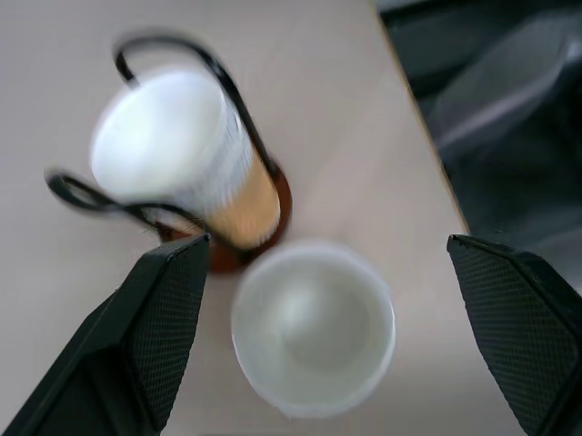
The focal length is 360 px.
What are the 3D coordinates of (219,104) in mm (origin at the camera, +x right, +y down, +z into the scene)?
(-32, -51, 158)

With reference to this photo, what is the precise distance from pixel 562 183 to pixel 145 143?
100.7 centimetres

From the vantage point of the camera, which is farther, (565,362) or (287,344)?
(287,344)

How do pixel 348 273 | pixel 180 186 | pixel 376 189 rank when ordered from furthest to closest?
pixel 376 189 > pixel 348 273 > pixel 180 186

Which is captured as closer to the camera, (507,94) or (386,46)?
(386,46)

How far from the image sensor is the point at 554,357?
6.3 cm

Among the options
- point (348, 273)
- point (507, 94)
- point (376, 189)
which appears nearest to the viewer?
point (348, 273)

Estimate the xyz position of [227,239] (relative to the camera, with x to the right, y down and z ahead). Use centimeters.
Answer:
(-3.8, 1.2, 21.6)

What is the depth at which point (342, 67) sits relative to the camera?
29.2 centimetres

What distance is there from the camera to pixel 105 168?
0.539 ft

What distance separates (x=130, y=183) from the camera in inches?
6.33

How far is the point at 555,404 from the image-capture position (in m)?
0.063

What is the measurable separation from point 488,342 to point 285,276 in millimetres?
114

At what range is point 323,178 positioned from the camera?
0.879ft

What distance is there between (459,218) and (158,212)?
19.4 centimetres

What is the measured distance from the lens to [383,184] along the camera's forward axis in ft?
0.854

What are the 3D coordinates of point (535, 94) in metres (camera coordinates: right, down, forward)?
(0.267, -0.138, 0.387)

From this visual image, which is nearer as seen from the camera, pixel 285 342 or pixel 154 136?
pixel 154 136

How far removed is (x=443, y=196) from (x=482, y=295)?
177 millimetres

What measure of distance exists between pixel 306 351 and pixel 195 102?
152 mm

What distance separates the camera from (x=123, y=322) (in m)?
0.061

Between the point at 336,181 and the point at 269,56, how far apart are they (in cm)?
12.8

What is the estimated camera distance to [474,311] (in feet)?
0.303
